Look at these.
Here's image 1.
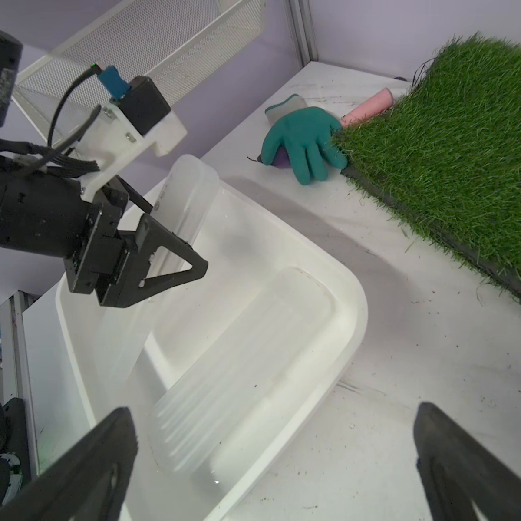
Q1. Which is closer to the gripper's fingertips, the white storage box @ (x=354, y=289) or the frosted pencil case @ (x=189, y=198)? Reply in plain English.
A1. Closer one's the white storage box.

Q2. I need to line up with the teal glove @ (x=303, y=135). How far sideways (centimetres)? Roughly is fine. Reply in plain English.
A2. Estimate: 5 cm to the right.

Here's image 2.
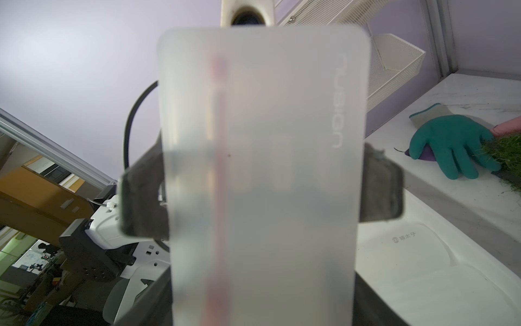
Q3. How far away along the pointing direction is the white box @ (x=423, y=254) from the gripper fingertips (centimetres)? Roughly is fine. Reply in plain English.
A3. 15 cm in the pointing direction.

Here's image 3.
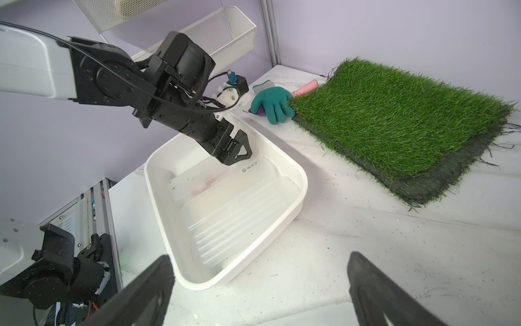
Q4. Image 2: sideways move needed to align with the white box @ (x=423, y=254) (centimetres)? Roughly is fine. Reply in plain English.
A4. It comes to 28 cm to the right.

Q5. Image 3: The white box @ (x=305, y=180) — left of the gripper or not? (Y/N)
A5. N

